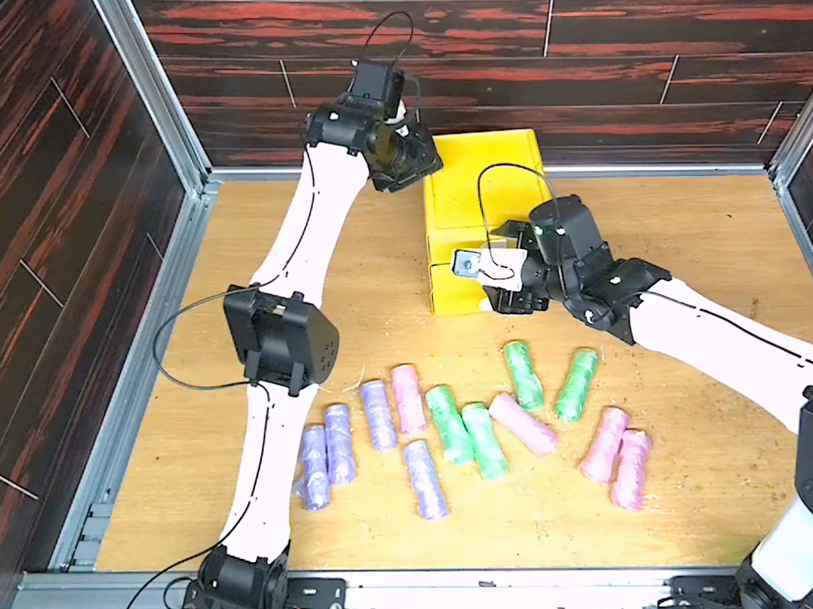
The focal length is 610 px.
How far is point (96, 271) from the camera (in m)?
0.93
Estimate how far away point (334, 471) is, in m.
0.84
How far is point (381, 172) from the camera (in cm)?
80.5
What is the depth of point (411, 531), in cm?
82.0
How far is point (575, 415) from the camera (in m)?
0.90
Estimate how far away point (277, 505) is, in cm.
66.7
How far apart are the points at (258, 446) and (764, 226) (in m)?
0.96
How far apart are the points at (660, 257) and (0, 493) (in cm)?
103.0
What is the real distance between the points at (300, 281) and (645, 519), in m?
0.57
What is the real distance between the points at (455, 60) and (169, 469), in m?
0.78
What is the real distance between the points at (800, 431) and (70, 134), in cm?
96.5
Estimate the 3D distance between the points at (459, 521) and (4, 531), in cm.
56.2
